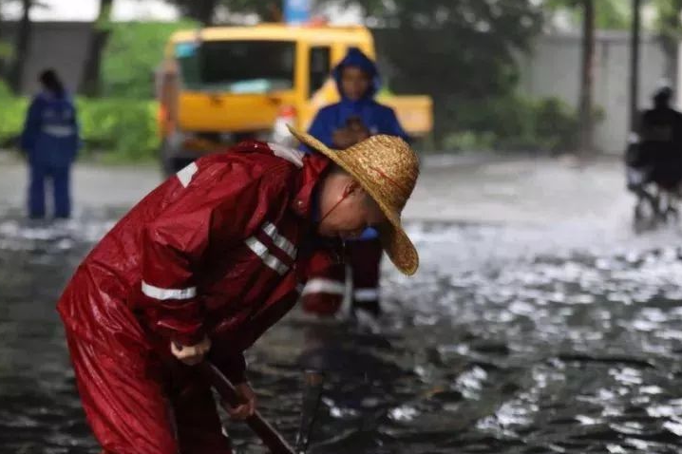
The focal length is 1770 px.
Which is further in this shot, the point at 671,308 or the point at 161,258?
the point at 671,308

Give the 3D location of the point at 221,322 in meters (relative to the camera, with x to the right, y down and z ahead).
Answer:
(-0.35, 0.28, 5.22)

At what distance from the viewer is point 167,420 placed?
511cm

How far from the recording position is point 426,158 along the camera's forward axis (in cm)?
3246

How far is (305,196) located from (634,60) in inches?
961

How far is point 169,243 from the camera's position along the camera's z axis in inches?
189

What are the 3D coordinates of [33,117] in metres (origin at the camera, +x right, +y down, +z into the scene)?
(-3.22, -1.15, 18.40)

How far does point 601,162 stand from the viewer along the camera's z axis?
32.2 m

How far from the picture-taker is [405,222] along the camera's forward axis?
62.8 ft

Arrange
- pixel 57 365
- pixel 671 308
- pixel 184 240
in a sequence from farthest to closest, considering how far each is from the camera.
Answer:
1. pixel 671 308
2. pixel 57 365
3. pixel 184 240

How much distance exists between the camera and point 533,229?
745 inches

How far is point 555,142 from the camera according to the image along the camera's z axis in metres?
35.0

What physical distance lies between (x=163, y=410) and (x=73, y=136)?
13.7 metres

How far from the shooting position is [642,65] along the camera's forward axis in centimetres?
3551

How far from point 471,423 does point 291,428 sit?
891 mm

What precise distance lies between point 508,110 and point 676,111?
614 inches

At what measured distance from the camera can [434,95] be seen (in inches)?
1364

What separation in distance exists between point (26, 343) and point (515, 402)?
3218mm

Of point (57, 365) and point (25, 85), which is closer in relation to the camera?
point (57, 365)

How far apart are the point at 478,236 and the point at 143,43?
52.8 feet

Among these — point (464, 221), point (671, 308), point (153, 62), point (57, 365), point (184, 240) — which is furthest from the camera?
point (153, 62)

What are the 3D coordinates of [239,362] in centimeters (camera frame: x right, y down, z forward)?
(-32, 43, 561)

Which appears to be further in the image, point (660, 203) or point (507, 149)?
point (507, 149)
